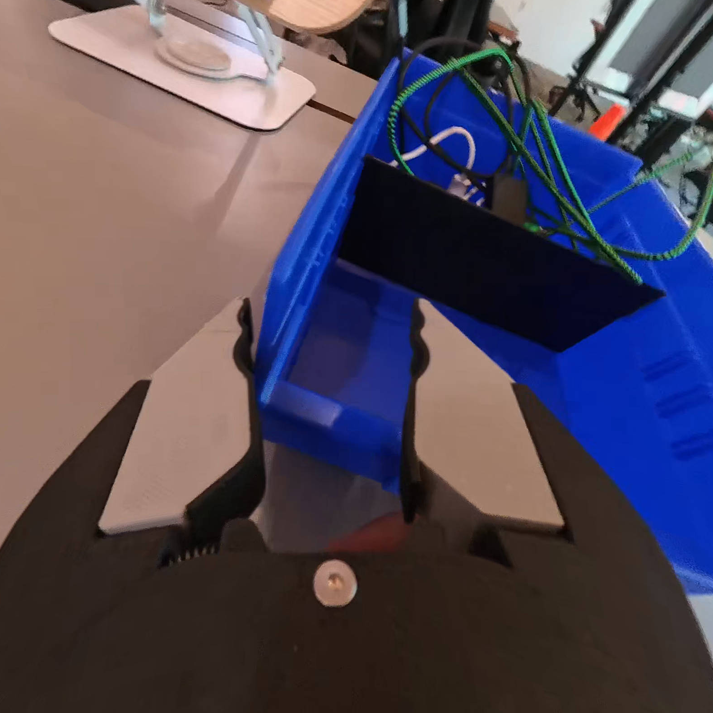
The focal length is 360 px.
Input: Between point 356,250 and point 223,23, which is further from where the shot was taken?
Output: point 223,23
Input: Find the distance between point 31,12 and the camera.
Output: 305 mm
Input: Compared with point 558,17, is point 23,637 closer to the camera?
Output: yes
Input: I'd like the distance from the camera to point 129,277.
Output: 194 mm
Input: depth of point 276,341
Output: 117 mm
